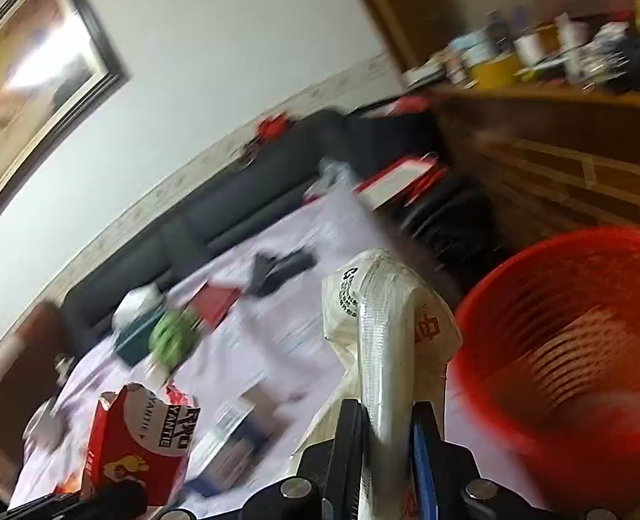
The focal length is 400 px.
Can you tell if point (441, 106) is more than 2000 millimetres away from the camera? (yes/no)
no
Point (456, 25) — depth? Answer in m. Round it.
Maybe 1.16 metres.
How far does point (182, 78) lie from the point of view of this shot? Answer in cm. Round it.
It's roughly 168 centimetres from the lens.
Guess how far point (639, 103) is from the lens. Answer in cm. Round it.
The camera is 34 centimetres from point (639, 103).
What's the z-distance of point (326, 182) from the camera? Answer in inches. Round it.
The camera is 59 inches from point (326, 182).
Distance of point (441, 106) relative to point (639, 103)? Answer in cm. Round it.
About 82 centimetres, straight-line.
